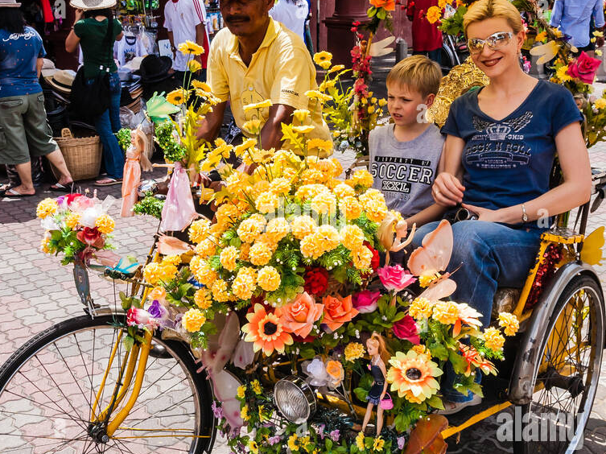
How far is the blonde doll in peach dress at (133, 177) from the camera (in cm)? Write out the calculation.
Endpoints: (140, 128), (127, 216)
Real size: about 33.2 cm
Apparent size = sqrt((140 - 127)^2 + (216 - 128)^2) = 89 px
Focal length: about 730 px
Distance = focal length * real size / apparent size = 730 * 33.2 / 89 = 272.3 cm
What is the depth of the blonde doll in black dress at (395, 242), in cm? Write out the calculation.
Endpoints: (390, 210), (386, 265)
Real size: about 18.9 cm
Apparent size = sqrt((390 - 386)^2 + (265 - 210)^2) = 55 px
Distance = focal length * real size / apparent size = 730 * 18.9 / 55 = 250.9 cm
